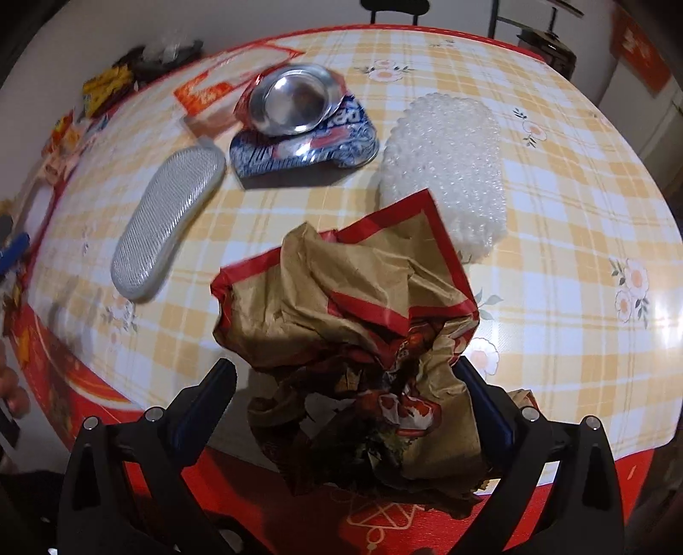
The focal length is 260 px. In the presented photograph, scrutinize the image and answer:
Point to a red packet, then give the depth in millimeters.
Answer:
(205, 92), 202 millimeters

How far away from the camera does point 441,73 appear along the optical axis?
0.224 metres

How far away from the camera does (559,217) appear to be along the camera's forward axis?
151 millimetres

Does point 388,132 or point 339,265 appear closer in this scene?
point 339,265

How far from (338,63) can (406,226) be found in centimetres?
30.2

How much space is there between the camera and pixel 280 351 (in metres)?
0.102

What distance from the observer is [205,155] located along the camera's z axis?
201mm

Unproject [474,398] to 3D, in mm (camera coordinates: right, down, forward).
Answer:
(49, 42, 81)

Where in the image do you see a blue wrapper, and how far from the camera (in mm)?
[298,149], 173 mm

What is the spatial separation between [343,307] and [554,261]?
162mm

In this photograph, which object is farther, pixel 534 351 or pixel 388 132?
pixel 388 132

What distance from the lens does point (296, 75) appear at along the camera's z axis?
0.447 ft

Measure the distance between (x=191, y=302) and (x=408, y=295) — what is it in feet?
0.509

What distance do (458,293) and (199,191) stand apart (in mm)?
205

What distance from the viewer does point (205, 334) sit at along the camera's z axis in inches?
6.48

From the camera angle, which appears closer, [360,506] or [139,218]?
[360,506]

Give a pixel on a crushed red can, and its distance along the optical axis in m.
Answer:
(295,100), 0.149 m

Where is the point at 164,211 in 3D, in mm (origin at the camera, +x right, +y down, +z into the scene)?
(-152, -62, 184)

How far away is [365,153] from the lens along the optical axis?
0.173 metres

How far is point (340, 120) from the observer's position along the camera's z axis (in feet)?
0.575
